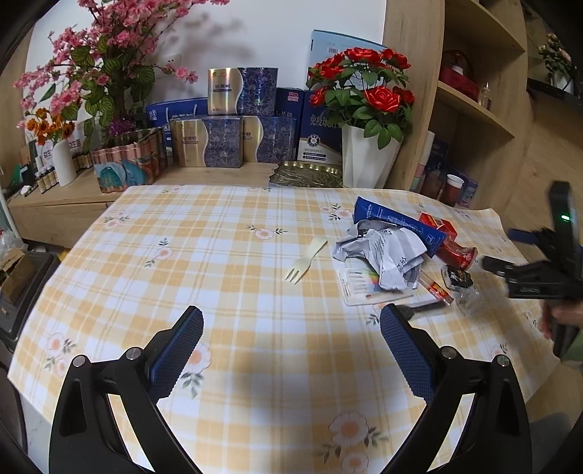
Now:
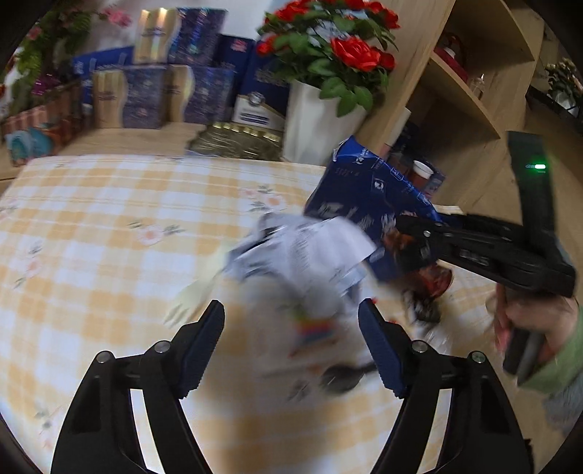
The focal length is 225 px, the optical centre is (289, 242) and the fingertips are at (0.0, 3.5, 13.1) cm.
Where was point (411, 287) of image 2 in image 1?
[446, 262]
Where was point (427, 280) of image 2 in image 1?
[457, 256]
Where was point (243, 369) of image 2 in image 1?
[337, 304]
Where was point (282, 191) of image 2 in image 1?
[348, 207]
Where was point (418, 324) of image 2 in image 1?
[453, 287]
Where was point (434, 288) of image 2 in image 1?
[462, 260]
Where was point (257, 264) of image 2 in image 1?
[352, 251]
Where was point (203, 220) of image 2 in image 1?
[298, 225]
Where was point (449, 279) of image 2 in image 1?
[472, 252]
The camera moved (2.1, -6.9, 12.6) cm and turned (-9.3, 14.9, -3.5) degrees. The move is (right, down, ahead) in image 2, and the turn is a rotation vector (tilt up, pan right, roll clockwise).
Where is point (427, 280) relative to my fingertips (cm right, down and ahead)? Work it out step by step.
In image 1: (457, 256)
Lens distortion: significant, but it mostly cancels in the depth
Without the rotation = (457, 256) rotated by (9.3, -14.9, 3.5) degrees = (379, 227)
Parallax in y = 227 - 280 = -53 px
Pixels from centre = 227 - 242 = -15 px
Depth = (focal length · move down - pixels from centre · move ahead) / parallax = (225 · (-6.9) - (-15) · 12.6) / (-53) = (-1552.5 - (-189)) / (-53) = -1363.5 / (-53) = 25.7 cm
Right of the camera ≈ 18.4 cm
Down from the camera ≈ 5.0 cm
Offset = (right, down, depth) - fingertips = (18.4, 5.0, 25.7) - (0.0, 3.5, 13.1) = (18.4, 1.5, 12.6) cm
Between the fingers? no
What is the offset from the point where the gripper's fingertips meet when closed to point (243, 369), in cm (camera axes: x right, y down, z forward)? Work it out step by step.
In image 1: (337, 304)
Lens distortion: too large to triangulate
Depth by eye ≈ 15.9 cm
Right of the camera ≈ -3.7 cm
Down from the camera ≈ 10.3 cm
Offset = (right, down, depth) - fingertips = (-3.7, 10.3, 15.9) - (0.0, 3.5, 13.1) = (-3.7, 6.8, 2.8) cm
Between the fingers? no
